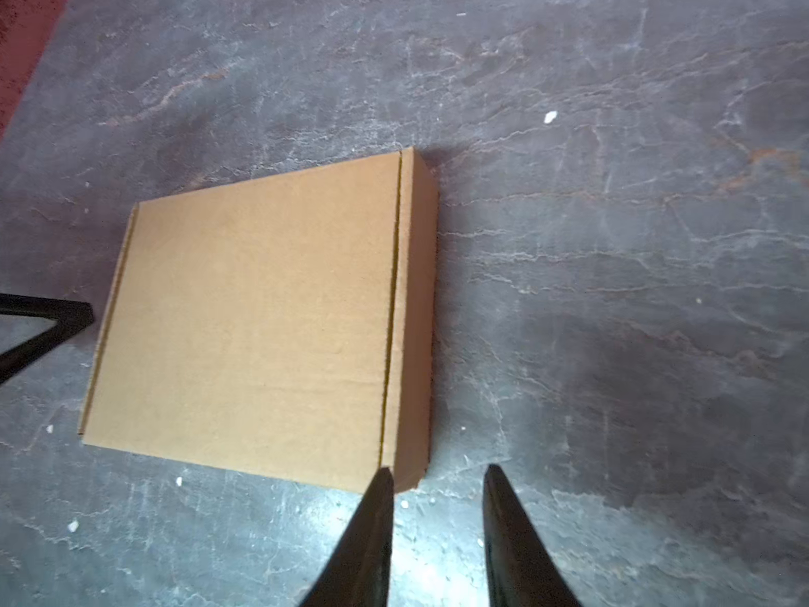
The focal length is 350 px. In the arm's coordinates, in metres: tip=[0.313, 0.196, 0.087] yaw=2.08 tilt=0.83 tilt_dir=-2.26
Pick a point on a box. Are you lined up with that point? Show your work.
Box: pixel (262, 365)
Going straight down, the gripper lands at: (488, 449)
Offset right in the image ≈ -0.098 m
Offset up in the image ≈ 0.036 m
Image right, in the arm's axes = (cos(yaw), sin(yaw)) = (cos(2.08), sin(2.08)) = (-0.487, 0.873)
Image up, in the arm's axes = (-sin(yaw), cos(yaw)) = (-0.873, -0.487)
Move = offset right * image right + offset up * image up = -0.098 * (-0.487, 0.873) + 0.036 * (-0.873, -0.487) = (0.016, -0.103) m
Target = tip + move = (0.313, 0.196) + (0.016, -0.103) = (0.329, 0.093) m
Length of the move = sqrt(0.016^2 + (-0.103)^2) = 0.104 m
Lined up (within 0.02 m)? 0.104 >= 0.02, so no
